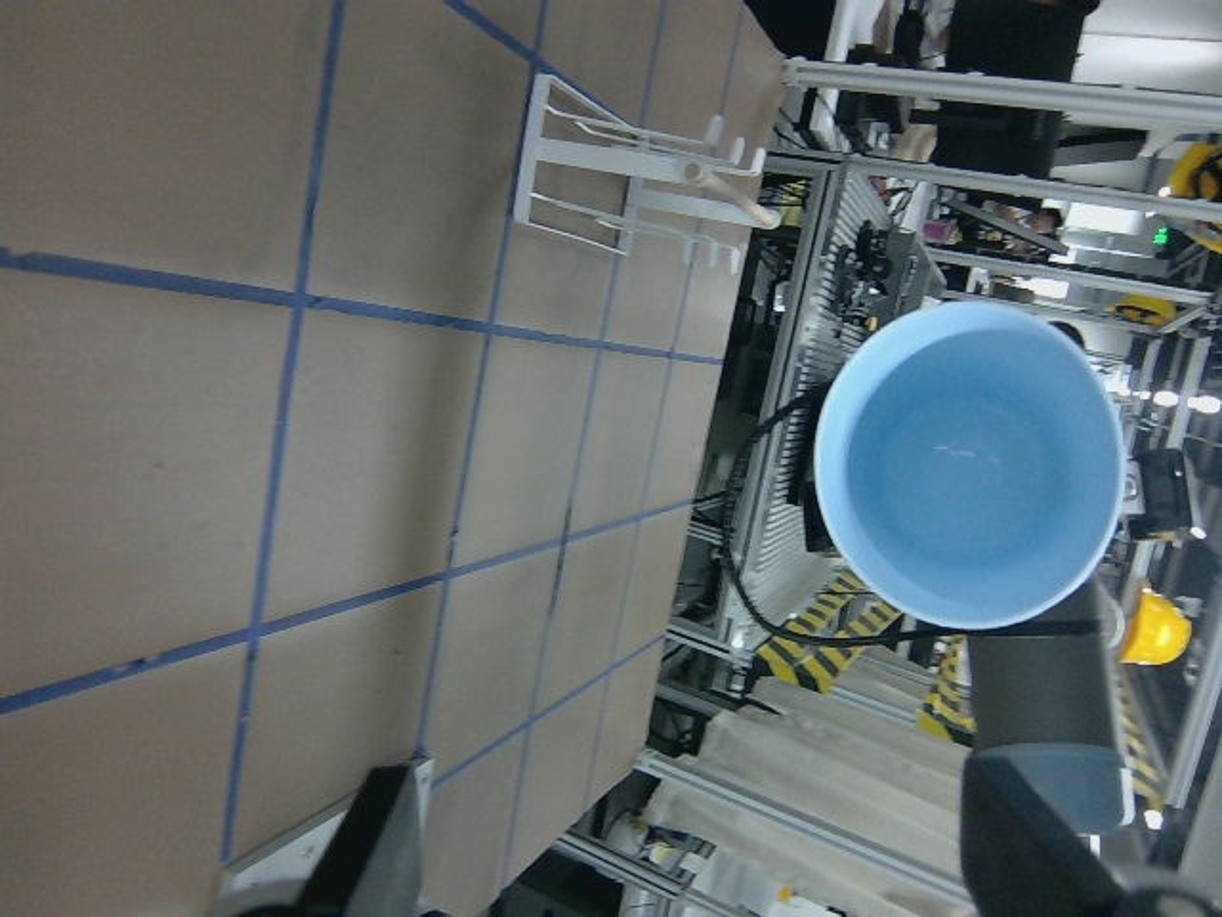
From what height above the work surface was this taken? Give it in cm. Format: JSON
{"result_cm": 44.8}

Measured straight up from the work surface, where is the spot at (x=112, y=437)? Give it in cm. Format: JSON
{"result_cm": 0.0}

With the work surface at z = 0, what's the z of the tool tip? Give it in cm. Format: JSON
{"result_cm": 41.2}

